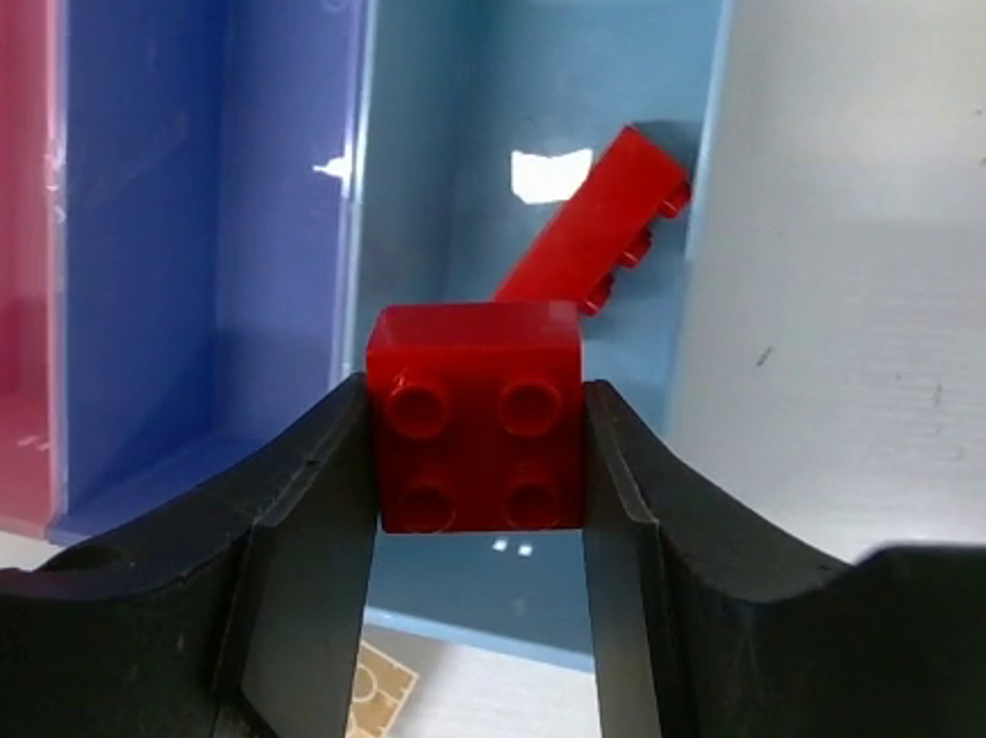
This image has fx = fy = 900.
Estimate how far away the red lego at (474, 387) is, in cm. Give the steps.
True size ≈ 3.5 cm
Endpoints: (472, 303), (478, 530)
Size in the image = √((478 − 472)² + (530 − 303)²) = 227 px
Depth = focal length × true size ÷ size in the image = 900 × 3.5 ÷ 227 = 13.9 cm
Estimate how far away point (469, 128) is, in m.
0.252
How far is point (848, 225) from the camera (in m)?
0.238
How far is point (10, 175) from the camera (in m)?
0.286
